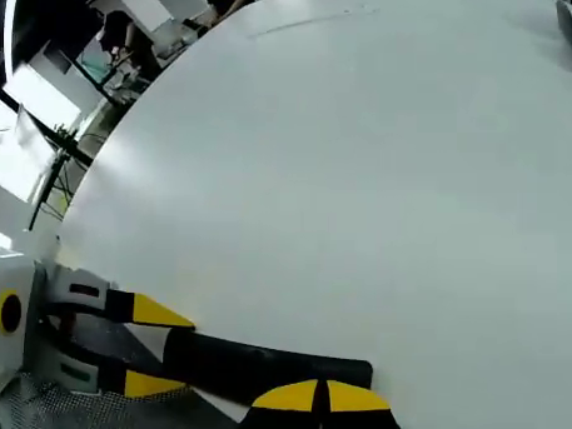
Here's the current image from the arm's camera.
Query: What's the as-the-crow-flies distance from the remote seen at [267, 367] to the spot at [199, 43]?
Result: Approx. 1011 mm.
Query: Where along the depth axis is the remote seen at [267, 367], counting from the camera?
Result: Approx. 129 mm.
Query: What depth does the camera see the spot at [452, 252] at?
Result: Approx. 127 mm.
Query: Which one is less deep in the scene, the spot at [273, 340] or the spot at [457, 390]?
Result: The spot at [457, 390].
